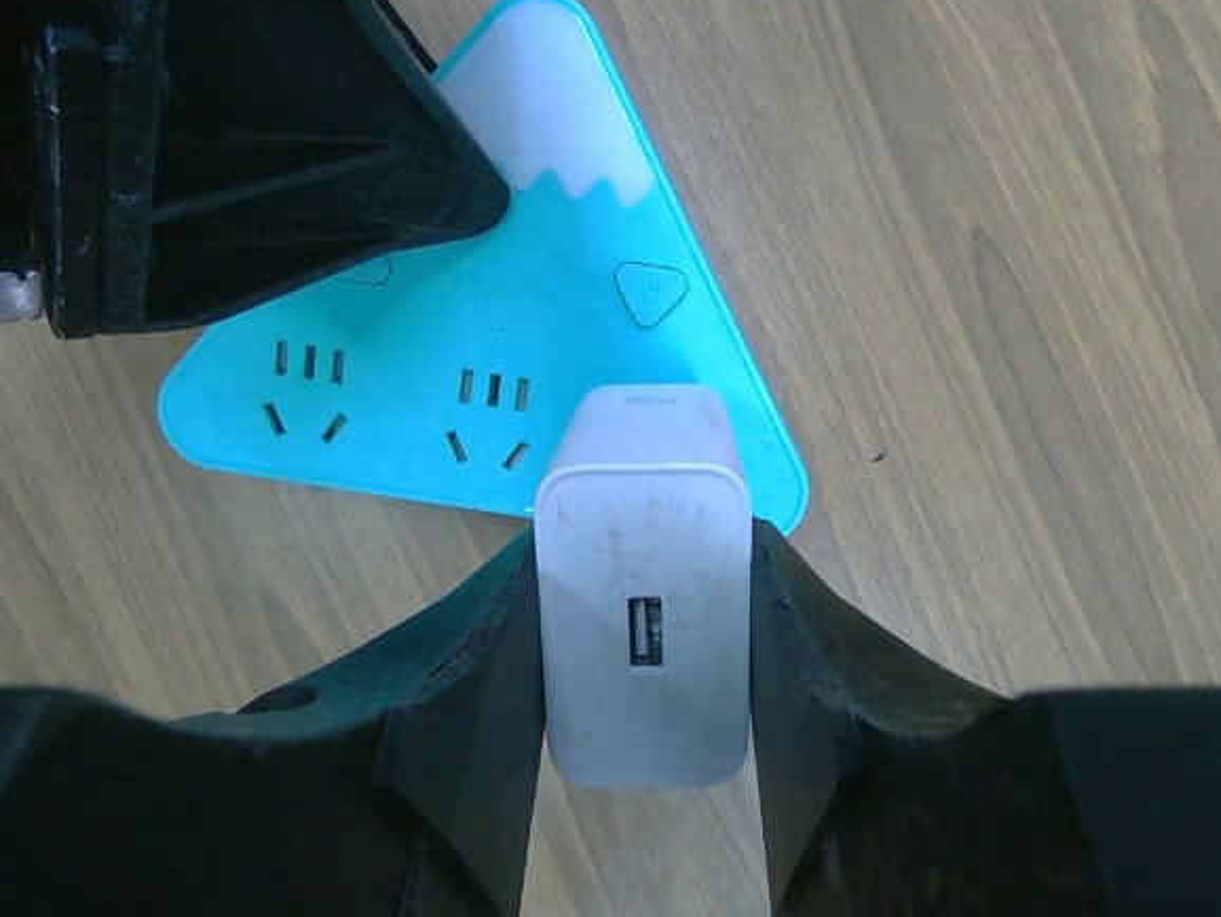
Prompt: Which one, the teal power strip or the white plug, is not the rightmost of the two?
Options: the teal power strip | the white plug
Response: the teal power strip

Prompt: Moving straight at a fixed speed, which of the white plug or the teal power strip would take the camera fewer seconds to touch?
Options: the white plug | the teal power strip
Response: the white plug

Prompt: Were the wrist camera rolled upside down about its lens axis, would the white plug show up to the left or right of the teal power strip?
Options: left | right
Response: left

